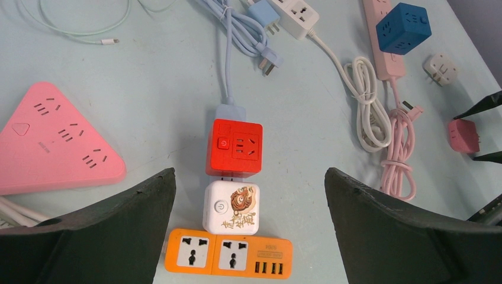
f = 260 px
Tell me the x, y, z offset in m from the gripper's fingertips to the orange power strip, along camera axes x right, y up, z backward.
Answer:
0.000, -0.125, -0.170
